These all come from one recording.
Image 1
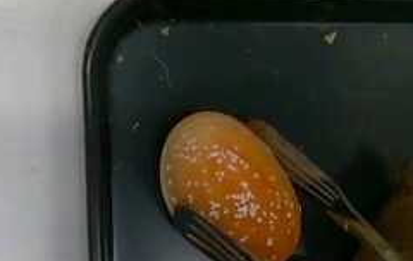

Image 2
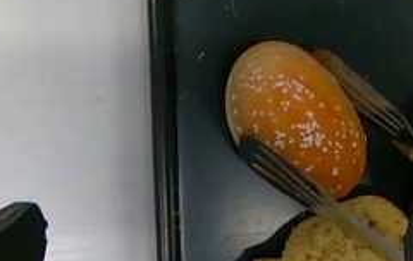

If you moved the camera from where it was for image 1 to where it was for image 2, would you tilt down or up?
Down

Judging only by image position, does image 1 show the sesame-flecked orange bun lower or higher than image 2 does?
Lower

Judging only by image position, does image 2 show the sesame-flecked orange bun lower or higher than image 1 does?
Higher

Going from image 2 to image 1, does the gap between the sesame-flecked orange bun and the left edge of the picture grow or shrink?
Shrink

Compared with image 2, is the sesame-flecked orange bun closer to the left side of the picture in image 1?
Yes

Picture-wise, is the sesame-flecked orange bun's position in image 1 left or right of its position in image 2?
Left

